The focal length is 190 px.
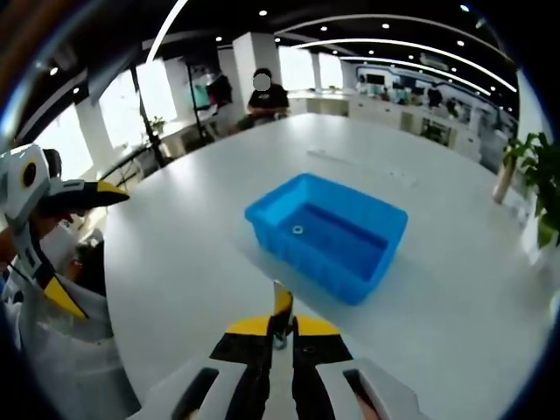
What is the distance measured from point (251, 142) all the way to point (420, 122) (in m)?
3.935

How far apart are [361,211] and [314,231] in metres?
0.072

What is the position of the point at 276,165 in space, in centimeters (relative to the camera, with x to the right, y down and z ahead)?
(-1.5, -14.2, 43.6)

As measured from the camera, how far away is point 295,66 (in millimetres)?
3344

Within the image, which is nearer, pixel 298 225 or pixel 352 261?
pixel 352 261

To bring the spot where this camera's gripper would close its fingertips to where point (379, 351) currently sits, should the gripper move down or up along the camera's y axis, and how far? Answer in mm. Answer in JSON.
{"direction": "down", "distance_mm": 61}

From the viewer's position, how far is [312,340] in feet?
0.235

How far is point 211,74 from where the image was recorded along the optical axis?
132.0 cm

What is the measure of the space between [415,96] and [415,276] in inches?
194.89

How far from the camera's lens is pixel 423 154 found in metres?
0.460

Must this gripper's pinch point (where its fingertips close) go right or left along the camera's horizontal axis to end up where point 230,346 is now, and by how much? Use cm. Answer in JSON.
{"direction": "left", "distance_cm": 2.6}

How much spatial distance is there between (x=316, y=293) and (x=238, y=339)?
0.135 m

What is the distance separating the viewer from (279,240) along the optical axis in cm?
20.5

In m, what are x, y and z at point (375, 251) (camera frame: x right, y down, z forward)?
(0.122, 0.036, 0.219)

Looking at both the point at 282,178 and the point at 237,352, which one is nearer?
the point at 237,352

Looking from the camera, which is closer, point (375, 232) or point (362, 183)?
point (375, 232)

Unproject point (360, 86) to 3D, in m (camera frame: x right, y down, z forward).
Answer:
(1.919, -3.399, 3.327)

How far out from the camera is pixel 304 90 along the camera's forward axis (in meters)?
3.766

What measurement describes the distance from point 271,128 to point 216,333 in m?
0.817

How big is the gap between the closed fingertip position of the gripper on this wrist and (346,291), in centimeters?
7.1

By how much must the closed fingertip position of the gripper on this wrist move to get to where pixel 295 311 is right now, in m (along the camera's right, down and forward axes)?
(0.010, 0.028, 0.052)

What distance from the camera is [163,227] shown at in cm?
31.0

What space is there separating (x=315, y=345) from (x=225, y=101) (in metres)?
2.328

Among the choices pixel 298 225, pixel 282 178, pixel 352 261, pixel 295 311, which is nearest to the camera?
pixel 295 311

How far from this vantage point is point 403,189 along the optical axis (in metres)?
0.317

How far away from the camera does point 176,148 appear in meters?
2.345

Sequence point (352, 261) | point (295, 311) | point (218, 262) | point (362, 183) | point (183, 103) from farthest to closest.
point (183, 103), point (362, 183), point (218, 262), point (352, 261), point (295, 311)
